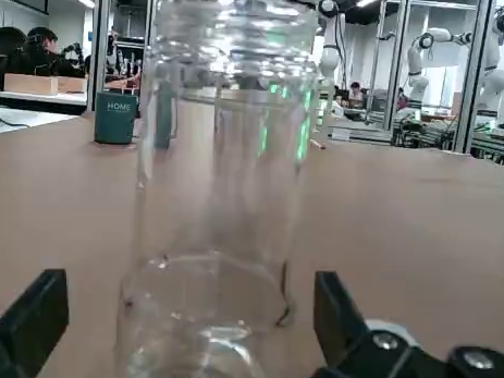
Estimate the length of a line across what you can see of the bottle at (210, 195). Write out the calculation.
Real size ≈ 5.3 cm
Edges: (137, 191), (295, 201)
Size in pixels = √((295 − 137)² + (201 − 191)²) = 158 px
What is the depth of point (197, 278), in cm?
14.0
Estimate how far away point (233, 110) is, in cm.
12.7
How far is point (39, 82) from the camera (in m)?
2.287
